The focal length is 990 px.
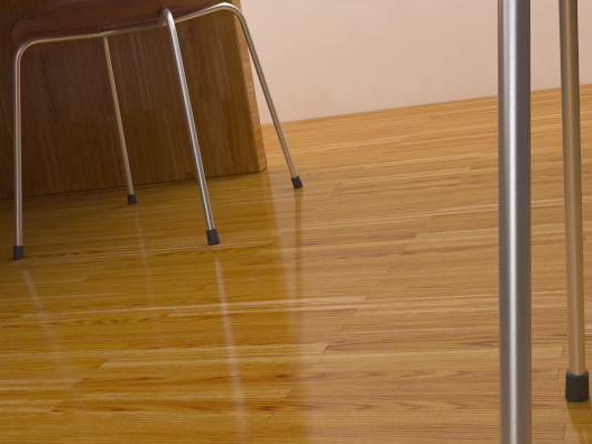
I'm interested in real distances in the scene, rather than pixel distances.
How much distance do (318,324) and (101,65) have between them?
1342mm

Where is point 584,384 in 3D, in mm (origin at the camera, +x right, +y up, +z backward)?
(216, -121, -766)

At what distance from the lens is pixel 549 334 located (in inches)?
36.2

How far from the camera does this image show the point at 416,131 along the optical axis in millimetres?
2409

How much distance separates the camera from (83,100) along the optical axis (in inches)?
88.9

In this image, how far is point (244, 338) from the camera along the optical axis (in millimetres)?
1047

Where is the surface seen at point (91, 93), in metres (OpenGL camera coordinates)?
(-0.47, 0.29, -2.25)

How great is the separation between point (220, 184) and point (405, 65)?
1078mm

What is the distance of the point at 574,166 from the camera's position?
27.6 inches

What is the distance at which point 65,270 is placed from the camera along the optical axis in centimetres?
150

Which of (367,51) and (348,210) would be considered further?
(367,51)

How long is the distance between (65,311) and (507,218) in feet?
3.18

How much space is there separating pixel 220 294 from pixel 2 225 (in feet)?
3.05

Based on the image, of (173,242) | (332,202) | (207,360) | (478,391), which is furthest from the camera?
(332,202)

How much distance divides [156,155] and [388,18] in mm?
1033

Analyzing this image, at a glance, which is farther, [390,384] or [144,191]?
[144,191]

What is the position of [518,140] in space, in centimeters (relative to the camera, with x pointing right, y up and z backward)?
(8, 3, -38)

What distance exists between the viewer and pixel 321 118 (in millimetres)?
3062

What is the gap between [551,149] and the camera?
6.13ft

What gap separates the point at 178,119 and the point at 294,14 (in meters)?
0.97

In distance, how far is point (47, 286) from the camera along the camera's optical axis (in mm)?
1416

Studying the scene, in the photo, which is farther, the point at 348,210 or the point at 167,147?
the point at 167,147

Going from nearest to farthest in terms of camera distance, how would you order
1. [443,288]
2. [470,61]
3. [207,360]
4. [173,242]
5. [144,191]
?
[207,360], [443,288], [173,242], [144,191], [470,61]
